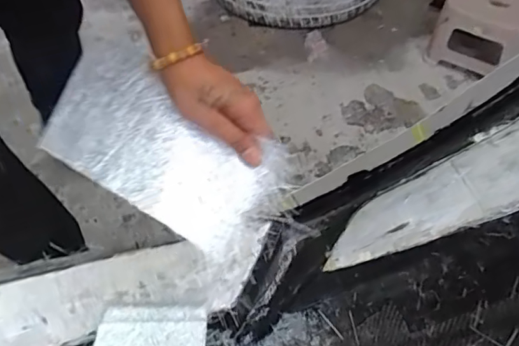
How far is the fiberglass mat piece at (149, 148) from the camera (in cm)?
50.7
